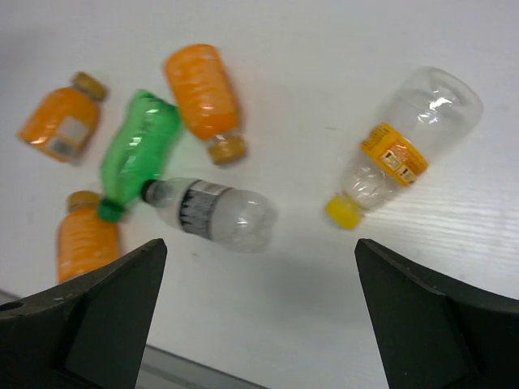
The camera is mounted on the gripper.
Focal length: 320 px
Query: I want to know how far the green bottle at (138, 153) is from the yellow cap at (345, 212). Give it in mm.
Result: Around 239 mm.
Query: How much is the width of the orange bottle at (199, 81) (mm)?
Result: Around 58 mm.
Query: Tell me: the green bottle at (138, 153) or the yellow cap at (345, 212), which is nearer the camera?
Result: The yellow cap.
